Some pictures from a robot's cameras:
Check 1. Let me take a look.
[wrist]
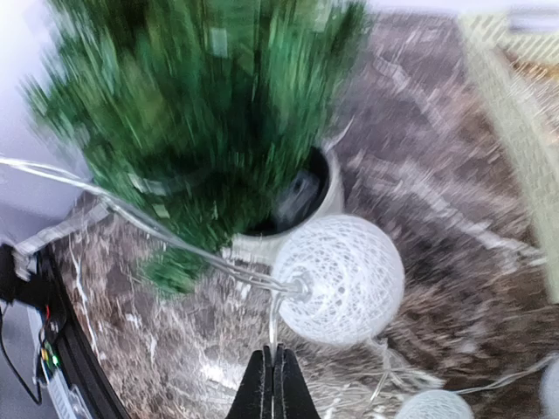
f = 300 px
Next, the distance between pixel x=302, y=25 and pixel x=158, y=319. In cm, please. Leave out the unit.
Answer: 30.2
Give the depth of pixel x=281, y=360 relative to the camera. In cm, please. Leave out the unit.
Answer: 8.1
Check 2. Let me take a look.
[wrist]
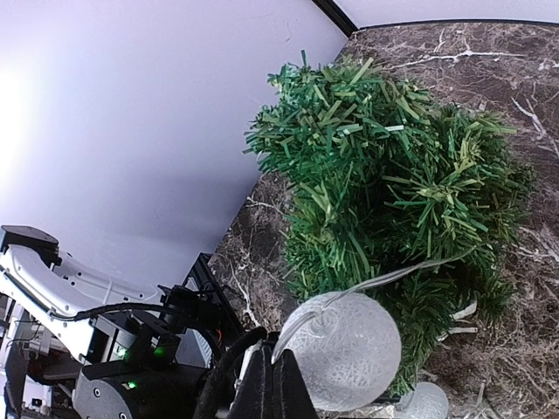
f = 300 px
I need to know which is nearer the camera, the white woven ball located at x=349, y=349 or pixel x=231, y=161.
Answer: white woven ball located at x=349, y=349
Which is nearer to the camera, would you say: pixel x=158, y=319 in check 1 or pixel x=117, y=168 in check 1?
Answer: pixel x=117, y=168 in check 1
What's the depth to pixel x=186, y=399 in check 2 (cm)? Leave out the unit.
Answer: 18.4
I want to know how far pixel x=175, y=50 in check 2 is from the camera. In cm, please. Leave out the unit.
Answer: 55.4
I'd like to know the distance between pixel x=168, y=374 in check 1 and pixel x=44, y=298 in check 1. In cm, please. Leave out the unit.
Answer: 30.5
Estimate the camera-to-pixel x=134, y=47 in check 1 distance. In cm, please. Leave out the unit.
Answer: 8.7
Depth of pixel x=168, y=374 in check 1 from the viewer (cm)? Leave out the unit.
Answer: 25.3
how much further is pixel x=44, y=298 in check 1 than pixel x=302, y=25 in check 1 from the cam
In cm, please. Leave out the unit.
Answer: 28.8
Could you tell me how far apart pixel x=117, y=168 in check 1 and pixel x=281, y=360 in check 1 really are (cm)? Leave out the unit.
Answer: 9.5
